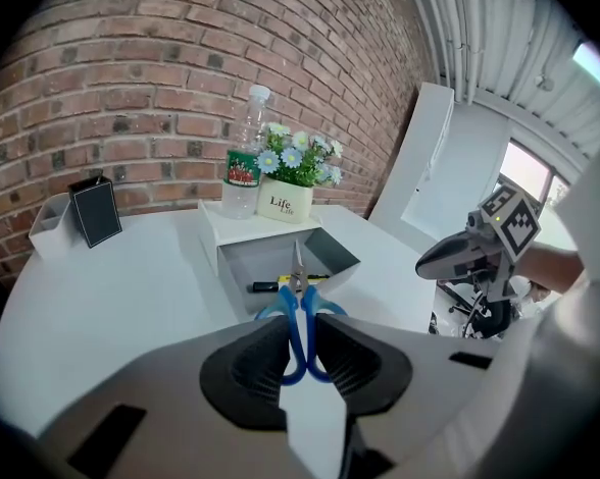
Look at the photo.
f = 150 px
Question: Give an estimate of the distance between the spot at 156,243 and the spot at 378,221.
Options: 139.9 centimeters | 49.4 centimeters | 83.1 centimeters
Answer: 139.9 centimeters

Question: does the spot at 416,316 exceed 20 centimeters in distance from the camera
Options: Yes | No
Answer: Yes

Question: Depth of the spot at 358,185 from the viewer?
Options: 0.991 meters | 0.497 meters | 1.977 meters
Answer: 0.991 meters

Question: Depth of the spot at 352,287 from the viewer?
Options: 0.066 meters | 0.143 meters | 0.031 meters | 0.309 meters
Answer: 0.309 meters

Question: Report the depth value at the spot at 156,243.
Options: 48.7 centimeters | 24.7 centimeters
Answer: 24.7 centimeters

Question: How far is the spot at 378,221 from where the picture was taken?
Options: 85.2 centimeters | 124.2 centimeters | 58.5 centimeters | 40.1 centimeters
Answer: 124.2 centimeters

